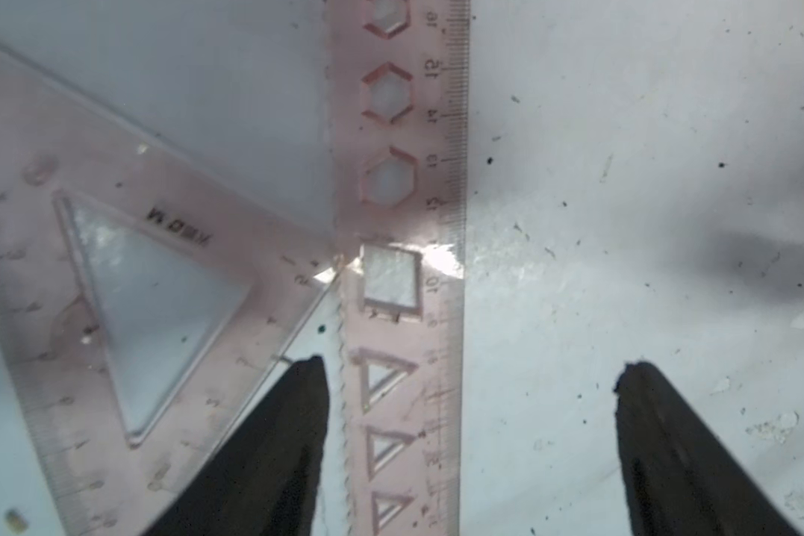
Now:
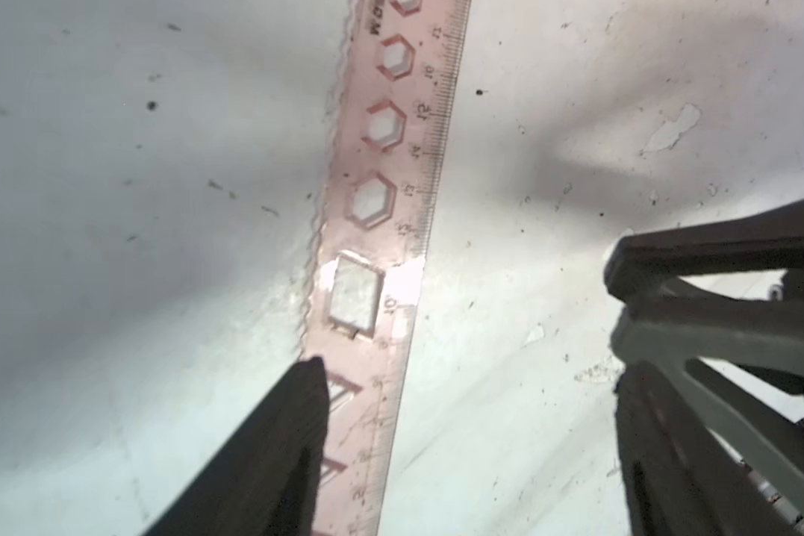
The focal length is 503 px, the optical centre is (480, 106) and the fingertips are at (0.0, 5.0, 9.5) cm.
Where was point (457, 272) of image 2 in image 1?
[670, 321]
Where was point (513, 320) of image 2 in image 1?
[708, 370]
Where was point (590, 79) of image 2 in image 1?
out of view
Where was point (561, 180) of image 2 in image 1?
[771, 250]
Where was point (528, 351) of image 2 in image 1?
[713, 400]
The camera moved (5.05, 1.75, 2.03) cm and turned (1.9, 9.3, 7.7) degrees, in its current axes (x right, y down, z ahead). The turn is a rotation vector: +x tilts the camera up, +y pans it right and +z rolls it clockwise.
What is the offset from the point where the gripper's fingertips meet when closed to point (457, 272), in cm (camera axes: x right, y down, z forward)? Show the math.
In image 1: (670, 321)
Lens distortion: small
Corrected for the turn = (670, 321) rotated by (-1.9, -9.3, -7.7) degrees = (610, 308)
Disparity in x = 610 - 457 = 153 px
Pixels from centre = 610 - 480 = 130 px
Depth = (focal length * move right - pixels from centre * move ahead) / disparity = (503 * 5.05 - 130 * 2.03) / 153 = (2540.15 - 263.9) / 153 = 2276.25 / 153 = 14.9 cm
Right of the camera ≈ -0.7 cm
Down from the camera ≈ 4.6 cm
From the fingertips = (right, down, depth) - fingertips = (-0.7, 4.6, 14.9) - (0.0, 5.0, 9.5) = (-0.7, -0.4, 5.4) cm
Between the fingers? no
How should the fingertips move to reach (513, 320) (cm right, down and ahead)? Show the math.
In image 1: (708, 370)
Lens distortion: small
Corrected for the turn = (708, 370) rotated by (-1.9, -9.3, -7.7) degrees = (651, 348)
Disparity in x = 651 - 513 = 138 px
Pixels from centre = 651 - 480 = 171 px
Depth = (focal length * move right - pixels from centre * move ahead) / disparity = (503 * 5.05 - 171 * 2.03) / 138 = (2540.15 - 347.13) / 138 = 2193.02 / 138 = 15.9 cm
Right of the camera ≈ 1.1 cm
Down from the camera ≈ 6.4 cm
From the fingertips = (right, down, depth) - fingertips = (1.1, 6.4, 15.9) - (0.0, 5.0, 9.5) = (1.1, 1.4, 6.4) cm
Between the fingers? no
